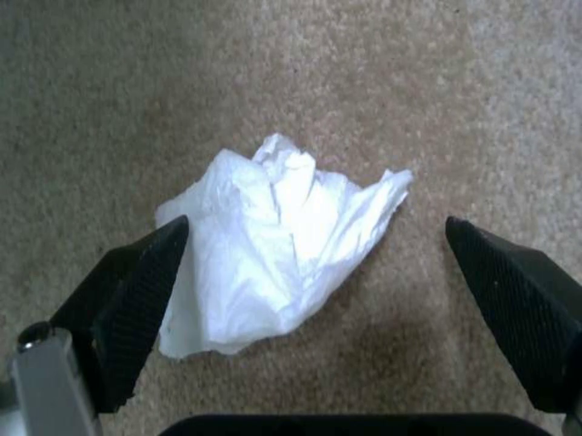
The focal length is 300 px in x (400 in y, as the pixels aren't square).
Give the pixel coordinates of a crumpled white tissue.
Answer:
(279,243)

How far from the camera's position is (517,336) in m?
0.08
